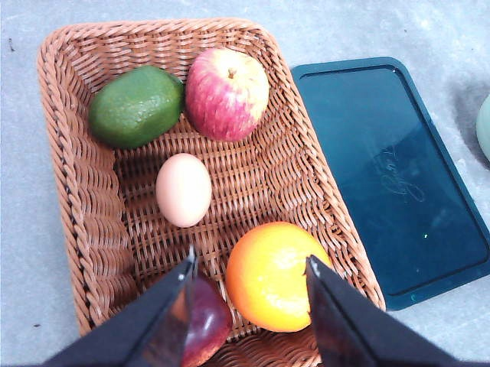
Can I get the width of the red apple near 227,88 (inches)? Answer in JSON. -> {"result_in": 2.6}
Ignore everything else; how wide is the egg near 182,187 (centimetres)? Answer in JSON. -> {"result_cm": 4.2}
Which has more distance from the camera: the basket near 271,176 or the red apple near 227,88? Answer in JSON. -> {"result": "basket"}
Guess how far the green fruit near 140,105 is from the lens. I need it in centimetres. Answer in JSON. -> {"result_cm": 26.5}
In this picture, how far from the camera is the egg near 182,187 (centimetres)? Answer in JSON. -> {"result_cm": 26.2}
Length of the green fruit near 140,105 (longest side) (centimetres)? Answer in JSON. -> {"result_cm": 8.3}
